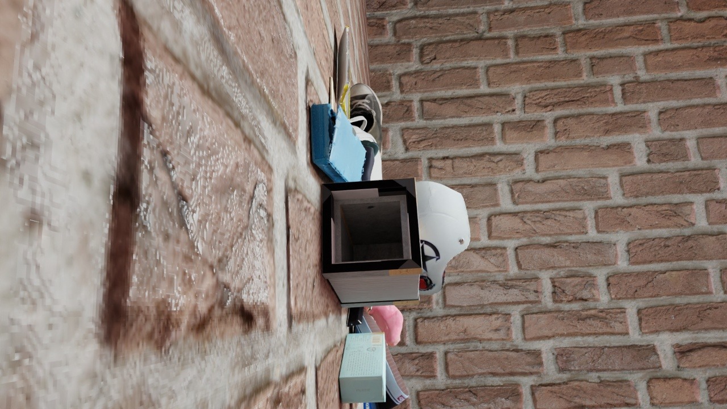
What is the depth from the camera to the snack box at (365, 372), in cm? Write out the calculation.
Edge pixels: (362, 333), (362, 403)
Real size parallel to the image plane ≈ 12.5 cm
Size in pixels = 403 − 333 = 70 px
Focal length ≈ 520 px
Distance = focal length × real size / size in pixels = 520 × 12.5 / 70 = 92.9 cm
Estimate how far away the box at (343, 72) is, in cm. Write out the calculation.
Edge pixels: (346, 26), (346, 117)
Real size parallel to the image plane ≈ 20.3 cm
Size in pixels = 117 − 26 = 91 px
Distance = focal length × real size / size in pixels = 520 × 20.3 / 91 = 116.0 cm
